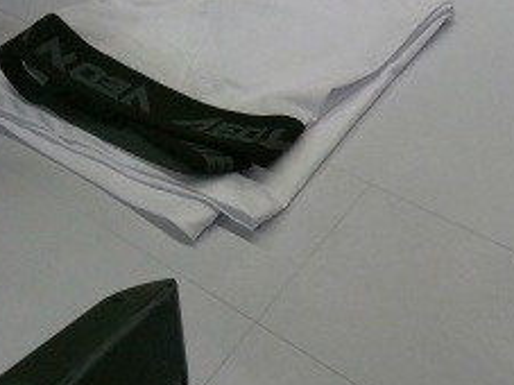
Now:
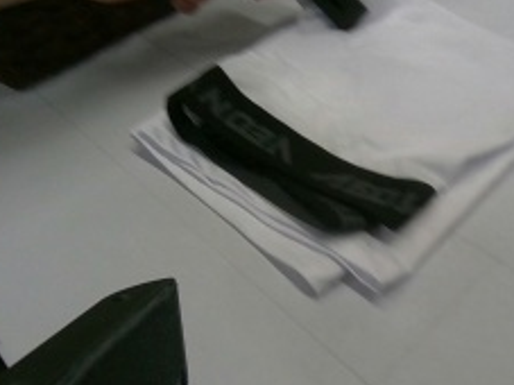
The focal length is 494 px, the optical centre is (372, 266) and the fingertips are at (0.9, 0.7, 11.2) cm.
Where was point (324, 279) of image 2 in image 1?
[198, 224]
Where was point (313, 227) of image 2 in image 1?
[181, 174]
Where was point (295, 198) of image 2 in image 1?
[159, 147]
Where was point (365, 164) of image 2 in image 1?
[230, 106]
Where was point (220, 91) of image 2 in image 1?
[61, 41]
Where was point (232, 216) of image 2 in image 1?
[93, 174]
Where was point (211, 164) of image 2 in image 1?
[64, 123]
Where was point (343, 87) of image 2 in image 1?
[200, 31]
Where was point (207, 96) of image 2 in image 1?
[45, 47]
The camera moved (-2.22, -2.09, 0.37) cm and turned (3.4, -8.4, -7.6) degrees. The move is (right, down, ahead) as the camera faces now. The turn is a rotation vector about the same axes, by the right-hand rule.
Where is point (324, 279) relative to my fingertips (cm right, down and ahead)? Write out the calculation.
Same point in image 1: (198, 224)
Lens distortion: small
Without the rotation = (198, 224) rotated by (-3.4, 8.4, 7.6) degrees = (281, 237)
Shift in x = 281 - 324 = -43 px
Pixels from centre = 281 - 372 = -91 px
Depth = (focal length * move right - pixels from centre * move ahead) / shift = (494 * (-2.22) - (-91) * 0.37) / (-43) = (-1096.68 - (-33.67)) / (-43) = -1063.01 / (-43) = 24.7 cm
Right of the camera = (x - centre x) * depth / focal length = (324 - 372) * 24.7 / 494 = -2.4 cm
Down from the camera = (y - centre y) * depth / focal length = (279 - 266) * 24.7 / 494 = 0.6 cm
From the fingertips = (right, down, depth) - fingertips = (-2.4, 0.6, 24.7) - (0.9, 0.7, 11.2) = (-3.3, -0.1, 13.5) cm
Is that point where the fingertips would close? no
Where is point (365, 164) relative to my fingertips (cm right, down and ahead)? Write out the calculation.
Same point in image 1: (230, 106)
Lens distortion: small
Without the rotation = (230, 106) rotated by (-3.4, 8.4, 7.6) degrees = (327, 130)
Shift in x = 327 - 365 = -38 px
Pixels from centre = 327 - 372 = -45 px
Depth = (focal length * move right - pixels from centre * move ahead) / shift = (494 * (-2.22) - (-45) * 0.37) / (-38) = (-1096.68 - (-16.65)) / (-38) = -1080.03 / (-38) = 28.4 cm
Right of the camera = (x - centre x) * depth / focal length = (365 - 372) * 28.4 / 494 = -0.4 cm
Down from the camera = (y - centre y) * depth / focal length = (164 - 266) * 28.4 / 494 = -5.9 cm
From the fingertips = (right, down, depth) - fingertips = (-0.4, -5.9, 28.4) - (0.9, 0.7, 11.2) = (-1.3, -6.6, 17.2) cm
Is that point where the fingertips would close? no
